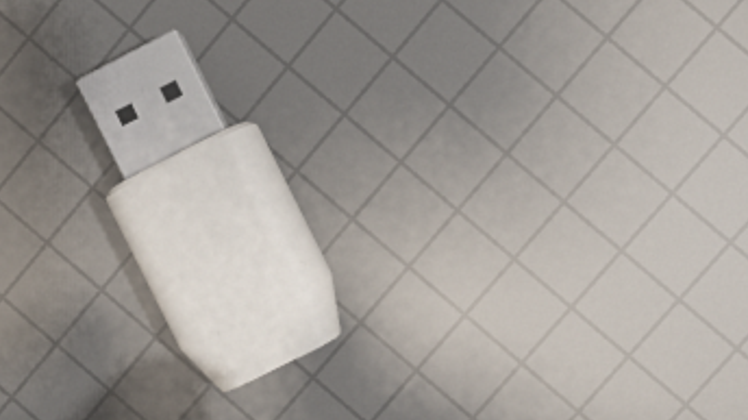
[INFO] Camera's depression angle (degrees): 89 degrees
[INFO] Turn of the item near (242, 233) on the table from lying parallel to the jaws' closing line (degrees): 65 degrees
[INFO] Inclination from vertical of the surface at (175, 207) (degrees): 90 degrees
